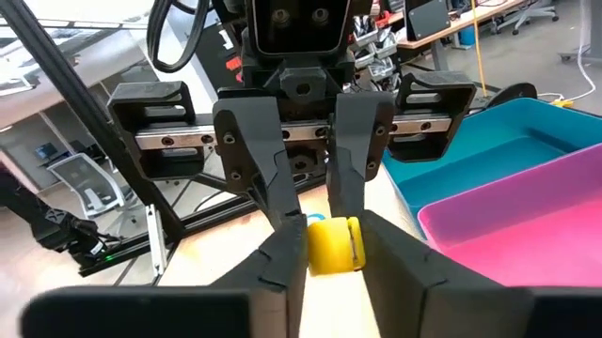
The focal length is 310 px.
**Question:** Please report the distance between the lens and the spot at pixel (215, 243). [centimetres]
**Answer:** 54.2 centimetres

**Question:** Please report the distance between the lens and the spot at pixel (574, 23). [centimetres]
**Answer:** 267.0 centimetres

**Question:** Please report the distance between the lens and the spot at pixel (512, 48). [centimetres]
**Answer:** 275.7 centimetres

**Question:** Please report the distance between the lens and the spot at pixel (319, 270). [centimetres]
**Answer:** 9.4 centimetres

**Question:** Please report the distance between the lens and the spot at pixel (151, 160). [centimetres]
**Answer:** 17.1 centimetres

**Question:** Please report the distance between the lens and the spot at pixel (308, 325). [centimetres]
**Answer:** 33.0 centimetres

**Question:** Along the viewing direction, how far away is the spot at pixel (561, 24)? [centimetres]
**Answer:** 274.1 centimetres

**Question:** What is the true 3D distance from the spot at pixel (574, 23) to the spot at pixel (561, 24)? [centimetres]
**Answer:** 9.1 centimetres

